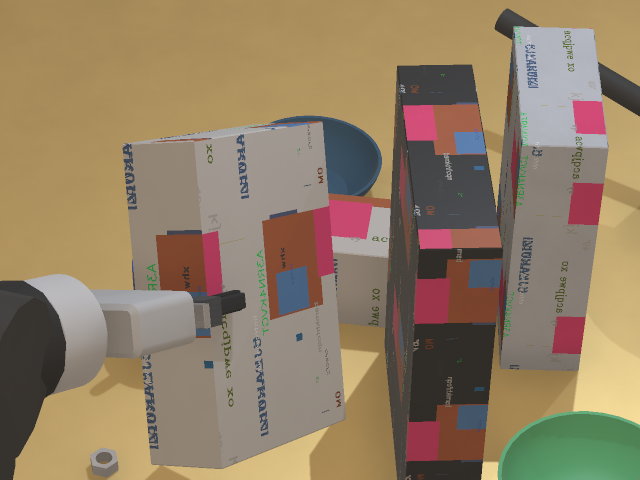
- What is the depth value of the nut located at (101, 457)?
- 148 cm
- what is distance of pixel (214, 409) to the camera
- 126 cm
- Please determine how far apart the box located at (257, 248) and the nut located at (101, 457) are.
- 27 cm
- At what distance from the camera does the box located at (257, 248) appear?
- 130 cm
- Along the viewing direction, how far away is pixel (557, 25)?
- 192 cm
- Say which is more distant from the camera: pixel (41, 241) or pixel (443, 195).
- Pixel (41, 241)
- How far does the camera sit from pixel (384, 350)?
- 158 cm
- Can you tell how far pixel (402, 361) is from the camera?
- 140 cm
